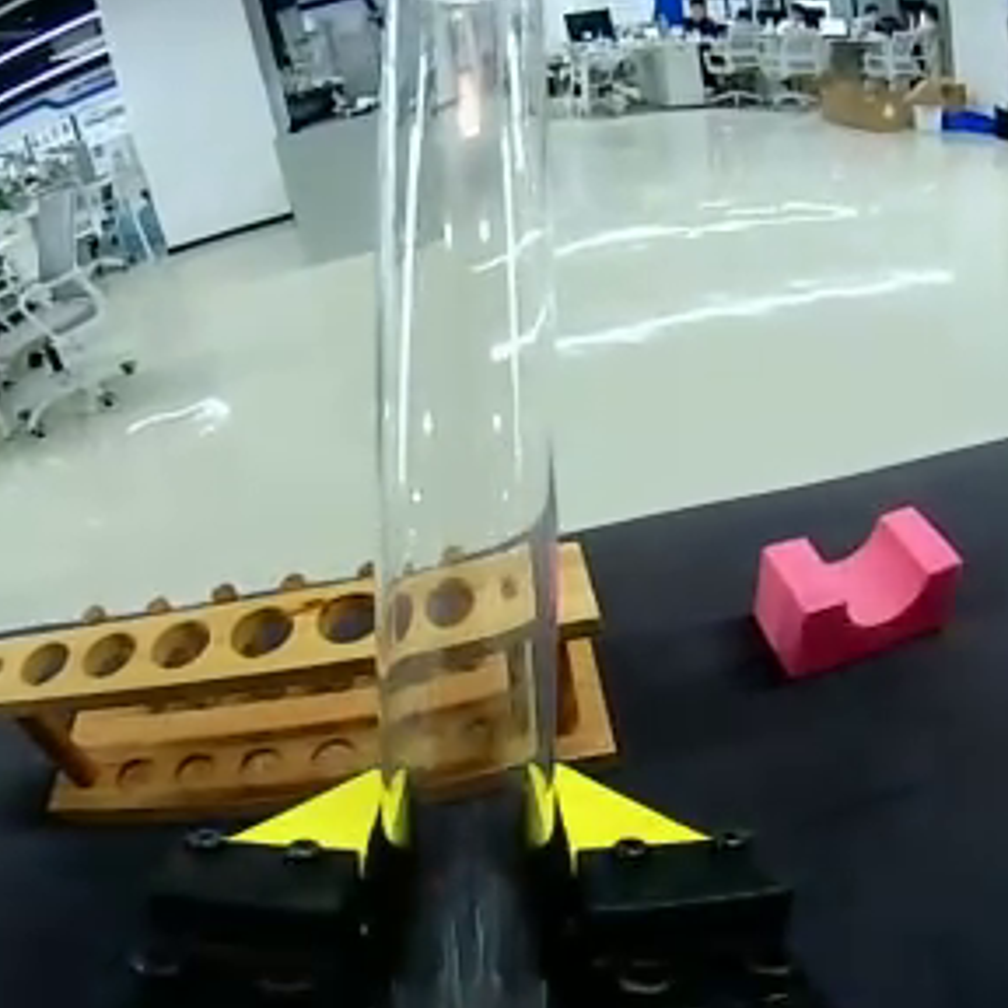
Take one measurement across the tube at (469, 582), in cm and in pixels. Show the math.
Actual size ~ 2.3 cm
Opposite edges: (379, 582), (554, 582)
Size in the image = 554 - 379 = 175 px
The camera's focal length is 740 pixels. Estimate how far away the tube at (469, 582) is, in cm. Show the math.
Depth = focal length * actual size / size in the image = 740 * 2.3 / 175 = 9.7 cm
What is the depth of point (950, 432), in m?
1.746
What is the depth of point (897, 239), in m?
2.893
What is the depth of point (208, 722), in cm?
28.6
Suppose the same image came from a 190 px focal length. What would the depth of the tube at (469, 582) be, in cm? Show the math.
Depth = focal length * actual size / size in the image = 190 * 2.3 / 175 = 2.5 cm
